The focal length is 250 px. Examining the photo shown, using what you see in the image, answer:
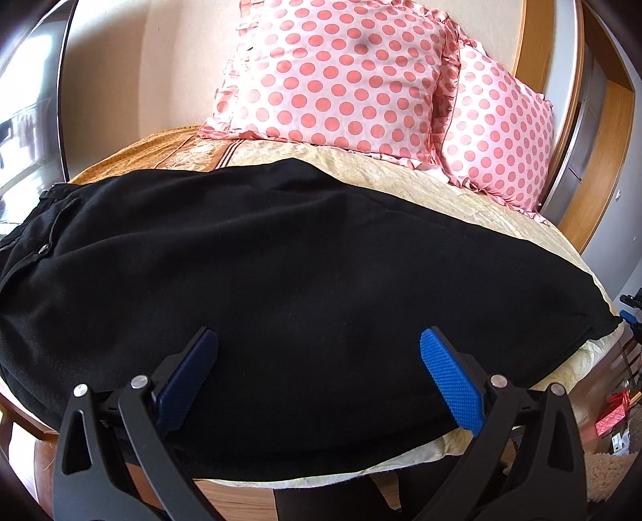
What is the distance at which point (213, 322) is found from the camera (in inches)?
4.41

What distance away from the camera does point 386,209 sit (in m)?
0.231

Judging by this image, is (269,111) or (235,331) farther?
(269,111)

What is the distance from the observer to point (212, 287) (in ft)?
0.416

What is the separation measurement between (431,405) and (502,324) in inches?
3.79

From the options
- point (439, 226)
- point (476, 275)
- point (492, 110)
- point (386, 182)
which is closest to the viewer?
point (476, 275)

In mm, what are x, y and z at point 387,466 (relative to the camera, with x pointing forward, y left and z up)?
(82, -32, -96)

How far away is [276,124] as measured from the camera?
1.364ft

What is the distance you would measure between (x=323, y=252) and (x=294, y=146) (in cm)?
32.9

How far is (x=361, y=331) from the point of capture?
0.415 feet

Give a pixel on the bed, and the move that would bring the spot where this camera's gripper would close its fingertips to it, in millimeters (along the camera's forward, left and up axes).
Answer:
(421, 180), offset (288, -191, 186)

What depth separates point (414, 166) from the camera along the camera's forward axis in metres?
0.462

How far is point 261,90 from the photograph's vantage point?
14.89 inches

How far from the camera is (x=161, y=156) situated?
306 millimetres

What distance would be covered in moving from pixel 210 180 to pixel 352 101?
0.346 metres

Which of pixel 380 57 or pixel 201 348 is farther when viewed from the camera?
pixel 380 57

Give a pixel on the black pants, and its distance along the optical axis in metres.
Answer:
(281, 261), 0.154 metres

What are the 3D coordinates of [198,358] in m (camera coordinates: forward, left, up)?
(0.084, 0.049, -0.039)

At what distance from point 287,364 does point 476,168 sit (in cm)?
59.9
